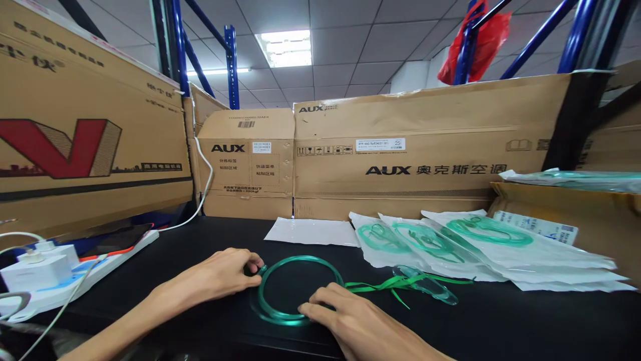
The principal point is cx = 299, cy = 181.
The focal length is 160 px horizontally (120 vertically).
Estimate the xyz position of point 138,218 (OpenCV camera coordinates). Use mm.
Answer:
(-549, 167, 537)

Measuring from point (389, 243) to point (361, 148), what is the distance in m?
0.36

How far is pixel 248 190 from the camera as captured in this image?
0.58 metres

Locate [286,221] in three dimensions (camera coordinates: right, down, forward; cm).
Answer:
(-4.7, 18.3, 54.5)

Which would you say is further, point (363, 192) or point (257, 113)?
point (257, 113)

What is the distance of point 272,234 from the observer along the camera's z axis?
437 millimetres

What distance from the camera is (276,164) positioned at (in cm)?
54.4

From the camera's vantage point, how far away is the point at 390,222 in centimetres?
49.1

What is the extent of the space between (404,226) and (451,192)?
20.5 centimetres

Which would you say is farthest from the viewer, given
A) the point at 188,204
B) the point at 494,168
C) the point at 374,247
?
the point at 188,204

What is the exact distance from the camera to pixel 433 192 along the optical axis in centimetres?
49.8

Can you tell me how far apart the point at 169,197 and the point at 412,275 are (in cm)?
67.2

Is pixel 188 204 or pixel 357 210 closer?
pixel 357 210

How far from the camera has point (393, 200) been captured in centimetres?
52.1

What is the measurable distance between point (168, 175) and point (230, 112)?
371mm

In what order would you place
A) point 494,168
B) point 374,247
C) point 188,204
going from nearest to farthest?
point 374,247 < point 494,168 < point 188,204

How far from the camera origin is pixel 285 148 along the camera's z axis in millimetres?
527

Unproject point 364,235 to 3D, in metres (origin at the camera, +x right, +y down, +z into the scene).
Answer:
(0.176, 0.197, 0.432)

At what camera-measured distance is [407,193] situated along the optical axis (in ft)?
1.66

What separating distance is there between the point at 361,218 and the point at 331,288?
351 millimetres

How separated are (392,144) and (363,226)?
0.34m

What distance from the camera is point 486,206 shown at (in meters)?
0.49

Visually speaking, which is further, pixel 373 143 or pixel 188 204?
pixel 188 204
